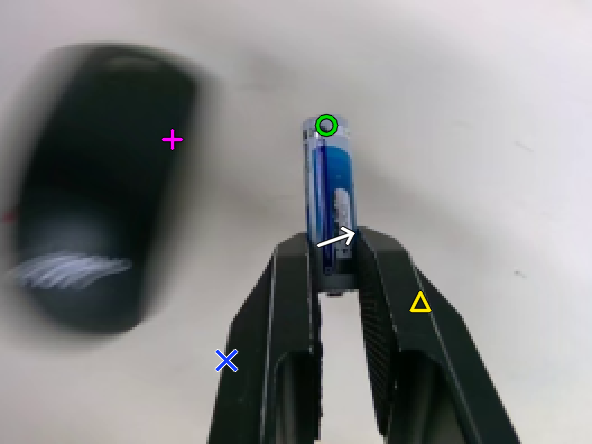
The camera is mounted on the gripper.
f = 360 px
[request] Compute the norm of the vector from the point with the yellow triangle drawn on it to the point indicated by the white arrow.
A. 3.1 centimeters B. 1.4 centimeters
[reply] A
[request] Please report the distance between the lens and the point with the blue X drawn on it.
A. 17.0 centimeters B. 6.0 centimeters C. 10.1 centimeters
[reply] B
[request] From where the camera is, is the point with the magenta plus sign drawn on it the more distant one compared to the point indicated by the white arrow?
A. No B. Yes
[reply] B
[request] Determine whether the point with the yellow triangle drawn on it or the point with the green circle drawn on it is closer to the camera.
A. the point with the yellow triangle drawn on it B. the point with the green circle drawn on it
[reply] A
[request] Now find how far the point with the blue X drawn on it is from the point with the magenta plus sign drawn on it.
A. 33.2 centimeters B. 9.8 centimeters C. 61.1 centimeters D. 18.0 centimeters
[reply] B
